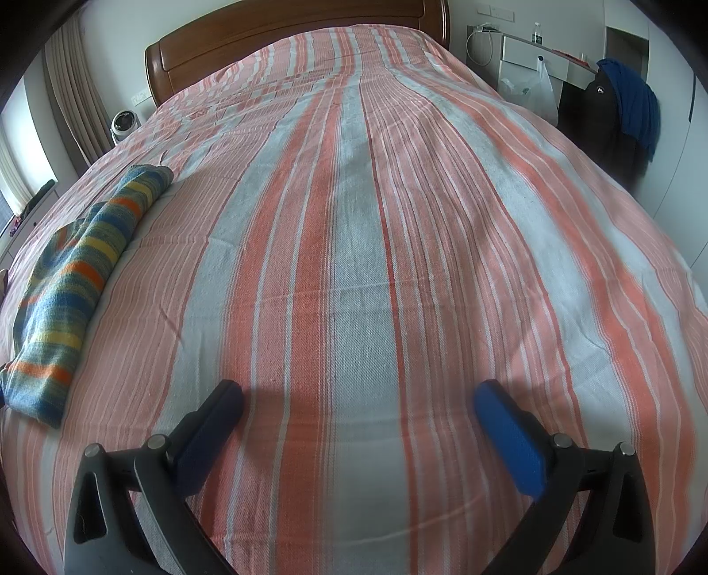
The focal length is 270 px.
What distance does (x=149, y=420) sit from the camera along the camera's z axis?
0.309 feet

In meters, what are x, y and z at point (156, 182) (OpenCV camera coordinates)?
(-0.199, -0.120, 0.195)

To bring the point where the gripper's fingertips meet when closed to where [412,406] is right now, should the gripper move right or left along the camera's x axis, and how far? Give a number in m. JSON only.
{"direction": "right", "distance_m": 0.020}

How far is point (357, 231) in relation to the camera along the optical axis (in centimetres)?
14.0

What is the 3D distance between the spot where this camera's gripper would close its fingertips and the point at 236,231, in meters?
0.115

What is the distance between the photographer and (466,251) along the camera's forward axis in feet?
0.387

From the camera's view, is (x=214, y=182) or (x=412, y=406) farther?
(x=214, y=182)

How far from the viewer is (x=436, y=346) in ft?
0.342

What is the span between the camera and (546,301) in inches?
3.86

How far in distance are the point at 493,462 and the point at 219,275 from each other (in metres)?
0.158

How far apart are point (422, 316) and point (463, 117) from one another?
0.228 metres

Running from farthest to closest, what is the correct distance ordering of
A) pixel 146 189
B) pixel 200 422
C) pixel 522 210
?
pixel 146 189 → pixel 522 210 → pixel 200 422

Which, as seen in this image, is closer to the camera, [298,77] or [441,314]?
[441,314]

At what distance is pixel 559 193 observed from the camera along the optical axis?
0.136m

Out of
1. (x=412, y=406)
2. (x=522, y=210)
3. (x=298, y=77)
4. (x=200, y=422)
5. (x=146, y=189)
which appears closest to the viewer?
(x=200, y=422)

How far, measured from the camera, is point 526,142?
17.7 centimetres

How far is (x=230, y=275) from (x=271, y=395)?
7.1 cm

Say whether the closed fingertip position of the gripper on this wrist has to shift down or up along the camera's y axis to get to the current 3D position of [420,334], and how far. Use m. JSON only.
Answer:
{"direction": "up", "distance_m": 0.024}

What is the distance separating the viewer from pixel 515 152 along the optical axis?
167 mm

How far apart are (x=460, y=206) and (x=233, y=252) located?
5.18 inches

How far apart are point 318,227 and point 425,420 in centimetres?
11.1

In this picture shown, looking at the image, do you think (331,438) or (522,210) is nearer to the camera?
(331,438)

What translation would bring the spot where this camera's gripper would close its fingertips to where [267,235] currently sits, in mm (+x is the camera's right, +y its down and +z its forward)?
(-53, -76, 19)

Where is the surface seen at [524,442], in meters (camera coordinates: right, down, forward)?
(0.048, 0.040, 0.060)

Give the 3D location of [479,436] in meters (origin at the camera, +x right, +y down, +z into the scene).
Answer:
(0.046, 0.050, 0.086)

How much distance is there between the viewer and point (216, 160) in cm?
21.8

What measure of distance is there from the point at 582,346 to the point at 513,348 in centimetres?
3.5
